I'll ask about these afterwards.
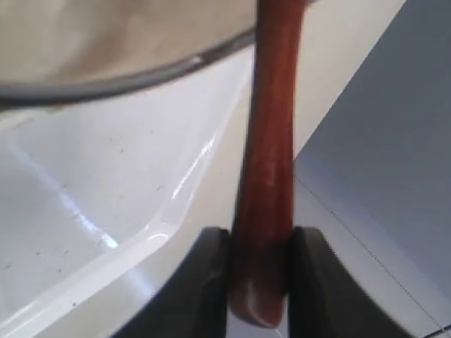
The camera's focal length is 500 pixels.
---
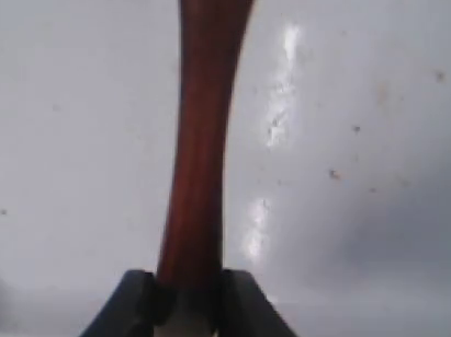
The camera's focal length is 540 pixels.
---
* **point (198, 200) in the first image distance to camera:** 43.4 centimeters.
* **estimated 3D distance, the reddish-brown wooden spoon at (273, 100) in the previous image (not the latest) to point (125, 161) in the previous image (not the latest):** 17.5 centimeters.
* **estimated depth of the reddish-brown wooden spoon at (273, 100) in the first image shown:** 9.8 centimeters.
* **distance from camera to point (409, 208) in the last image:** 18.2 centimeters.
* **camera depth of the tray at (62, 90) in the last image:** 16.7 centimeters.
